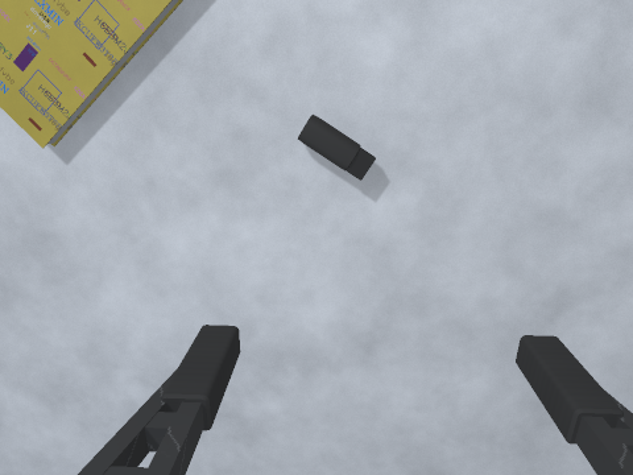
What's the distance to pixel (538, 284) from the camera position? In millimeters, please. 290 mm.
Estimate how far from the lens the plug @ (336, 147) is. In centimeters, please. 25.6 cm.
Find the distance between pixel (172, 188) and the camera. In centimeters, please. 29.2 cm.
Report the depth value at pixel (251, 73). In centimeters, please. 26.4 cm.
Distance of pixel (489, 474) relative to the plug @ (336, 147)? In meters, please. 0.311 m.
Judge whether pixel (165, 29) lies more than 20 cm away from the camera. Yes.
